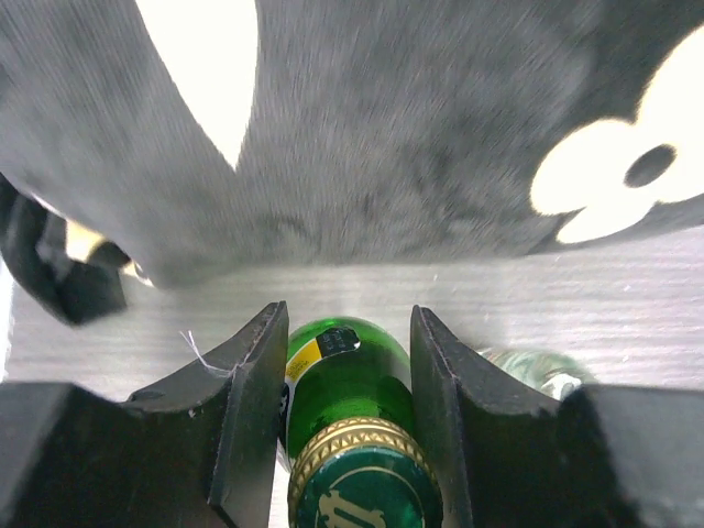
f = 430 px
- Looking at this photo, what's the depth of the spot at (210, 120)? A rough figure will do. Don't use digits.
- Sixteen centimetres
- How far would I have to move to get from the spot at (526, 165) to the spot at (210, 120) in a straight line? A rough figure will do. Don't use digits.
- Thirteen centimetres
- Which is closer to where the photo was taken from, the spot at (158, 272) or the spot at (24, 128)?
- The spot at (24, 128)
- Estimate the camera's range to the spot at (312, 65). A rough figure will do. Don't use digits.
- Fourteen centimetres
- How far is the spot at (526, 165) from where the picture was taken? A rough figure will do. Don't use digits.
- Eighteen centimetres
